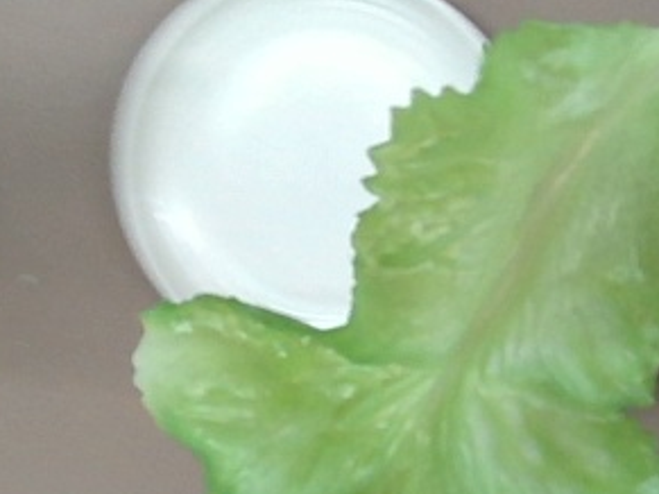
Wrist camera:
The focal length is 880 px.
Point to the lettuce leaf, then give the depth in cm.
[510, 377], 14.7 centimetres
